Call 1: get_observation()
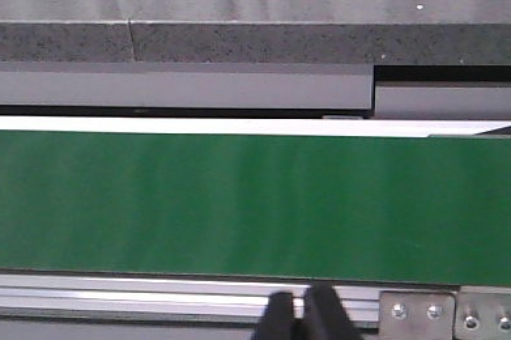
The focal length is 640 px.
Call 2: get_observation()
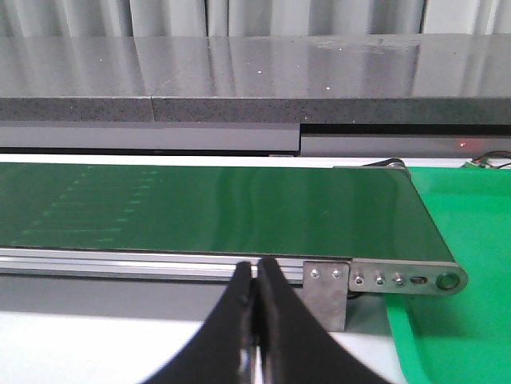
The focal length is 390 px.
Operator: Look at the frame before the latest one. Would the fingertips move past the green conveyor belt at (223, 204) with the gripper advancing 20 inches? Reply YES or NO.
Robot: YES.
